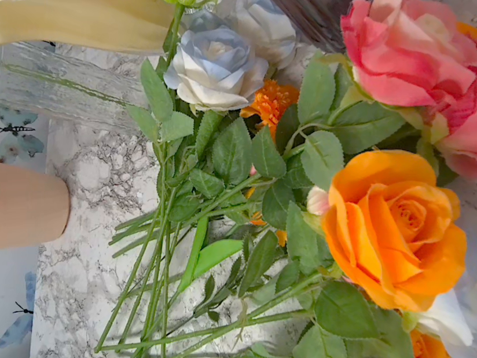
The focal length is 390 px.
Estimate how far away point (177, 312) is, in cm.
45.3
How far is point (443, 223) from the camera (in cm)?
19.8
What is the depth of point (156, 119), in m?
0.379
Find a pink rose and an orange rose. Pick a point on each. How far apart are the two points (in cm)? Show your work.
Pink rose: pixel (413, 58), depth: about 20.3 cm
Orange rose: pixel (393, 236), depth: about 19.0 cm
Difference across the image: about 8.6 cm
Depth difference = 20.3 - 19.0 = 1.3 cm
Total distance = sqrt(difference across the image^2 + depth difference^2) = sqrt(8.6^2 + 1.3^2) = 8.7 cm
